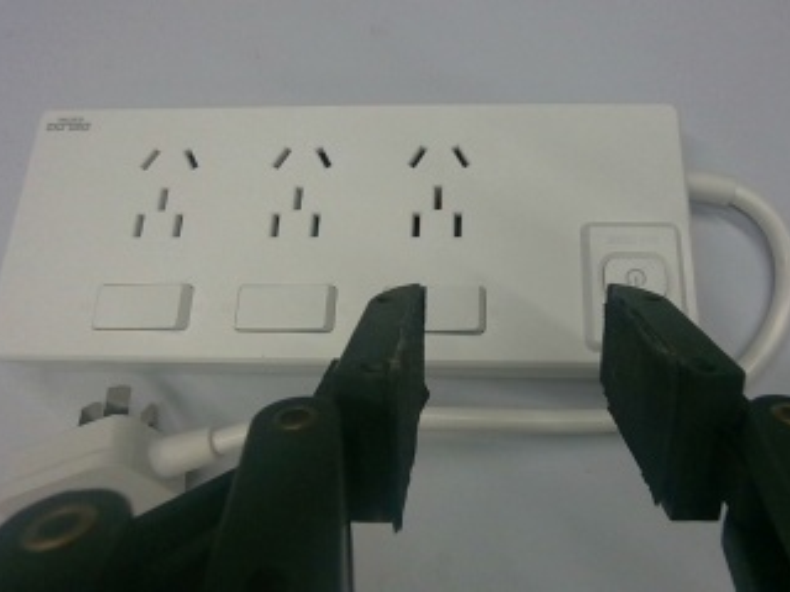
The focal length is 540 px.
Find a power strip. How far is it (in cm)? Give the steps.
Position in the image: (220, 225)
Edges: (11, 240), (690, 240)
Apparent span = 690 - 11 = 679 px
True span: about 21.4 cm
Depth = focal length * true span / apparent span = 540 * 21.4 / 679 = 17.0 cm
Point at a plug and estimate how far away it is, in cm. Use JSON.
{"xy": [92, 457], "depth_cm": 14.0}
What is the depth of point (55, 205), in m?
0.17
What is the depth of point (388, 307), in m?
0.10
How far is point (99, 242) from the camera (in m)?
0.17
